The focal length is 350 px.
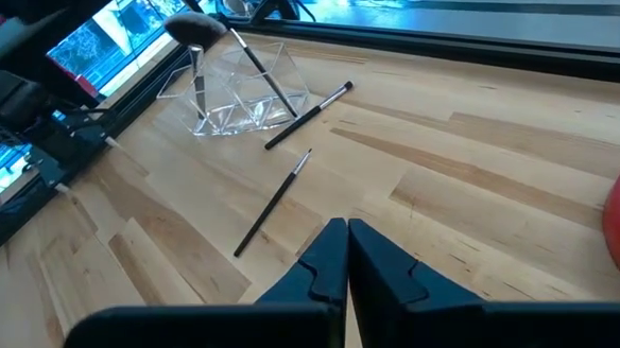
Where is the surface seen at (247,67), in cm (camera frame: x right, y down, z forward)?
(-10.1, -17.5, 56.6)

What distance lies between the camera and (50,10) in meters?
0.318

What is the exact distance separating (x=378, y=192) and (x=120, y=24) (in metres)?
3.634

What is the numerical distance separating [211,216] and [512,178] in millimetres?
305

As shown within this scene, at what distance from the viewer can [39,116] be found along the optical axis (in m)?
0.536

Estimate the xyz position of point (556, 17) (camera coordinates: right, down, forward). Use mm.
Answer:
(1100, -698, 1488)

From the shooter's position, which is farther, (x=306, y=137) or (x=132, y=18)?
(x=132, y=18)

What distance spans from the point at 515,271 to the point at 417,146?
5.53 inches

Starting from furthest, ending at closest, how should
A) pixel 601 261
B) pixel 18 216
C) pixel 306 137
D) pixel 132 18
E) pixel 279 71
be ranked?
pixel 132 18, pixel 18 216, pixel 279 71, pixel 306 137, pixel 601 261

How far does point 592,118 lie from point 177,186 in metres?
0.450

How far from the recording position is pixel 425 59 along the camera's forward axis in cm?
39.9

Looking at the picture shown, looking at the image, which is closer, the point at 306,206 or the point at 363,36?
the point at 306,206

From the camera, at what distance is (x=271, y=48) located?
0.574 meters

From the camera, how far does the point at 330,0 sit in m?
2.475

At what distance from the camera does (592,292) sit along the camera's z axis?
210 mm

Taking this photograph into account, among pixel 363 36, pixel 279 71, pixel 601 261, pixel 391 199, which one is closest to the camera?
pixel 601 261

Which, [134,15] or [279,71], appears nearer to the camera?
[279,71]

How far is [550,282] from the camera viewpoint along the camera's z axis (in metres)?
0.223

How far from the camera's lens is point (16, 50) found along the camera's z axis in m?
0.794

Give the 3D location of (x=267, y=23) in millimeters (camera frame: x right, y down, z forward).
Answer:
(-75, -264, 603)

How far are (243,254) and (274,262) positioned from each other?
39mm

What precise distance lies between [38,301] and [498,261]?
52.1 centimetres

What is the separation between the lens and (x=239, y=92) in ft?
1.739
